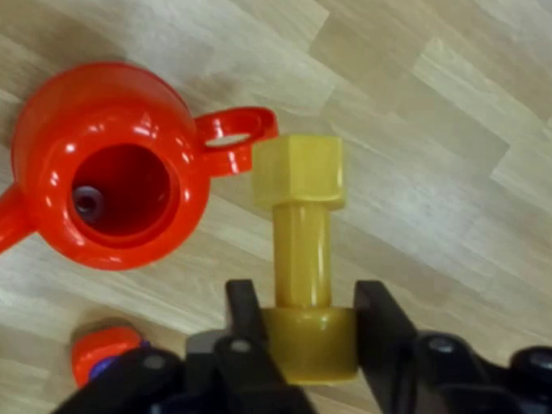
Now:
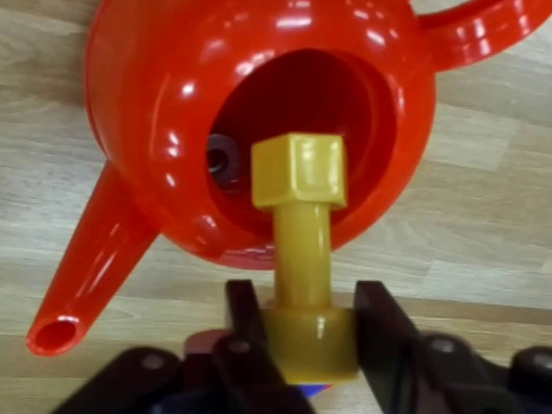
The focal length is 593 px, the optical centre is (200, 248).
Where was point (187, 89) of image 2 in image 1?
[69, 148]
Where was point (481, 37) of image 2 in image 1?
[232, 162]
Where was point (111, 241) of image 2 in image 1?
[4, 225]
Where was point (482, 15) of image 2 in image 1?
[230, 154]
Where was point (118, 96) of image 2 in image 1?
[31, 144]
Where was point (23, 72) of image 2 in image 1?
out of view
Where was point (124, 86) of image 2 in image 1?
[36, 139]
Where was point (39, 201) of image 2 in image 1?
out of view
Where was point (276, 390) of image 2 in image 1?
on the gripper
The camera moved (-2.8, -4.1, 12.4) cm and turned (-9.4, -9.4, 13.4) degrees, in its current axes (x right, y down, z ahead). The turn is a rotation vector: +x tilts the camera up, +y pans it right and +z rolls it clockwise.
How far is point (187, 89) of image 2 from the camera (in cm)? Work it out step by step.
Same point in image 1: (69, 148)
Lens distortion: small
With the camera's turn undone = (69, 148) rotated by (9.4, 9.4, -13.4) degrees = (134, 72)
Parallax in x = 134 - 187 = -53 px
Pixels from centre = 134 - 200 = -66 px
Depth = (focal length × move right - pixels from centre × move ahead) / parallax = (593 × (-2.8) - (-66) × 12.4) / (-53) = (-1660.4 - (-818.4)) / (-53) = -842 / (-53) = 15.9 cm
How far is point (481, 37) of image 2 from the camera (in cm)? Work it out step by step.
Same point in image 1: (232, 162)
Lens distortion: small
With the camera's turn undone = (232, 162) rotated by (9.4, 9.4, -13.4) degrees = (300, 40)
Parallax in x = 300 - 481 = -181 px
Pixels from centre = 300 - 200 = 100 px
Depth = (focal length × move right - pixels from centre × move ahead) / parallax = (593 × (-2.8) - 100 × 12.4) / (-181) = (-1660.4 - 1240) / (-181) = -2900.4 / (-181) = 16.0 cm
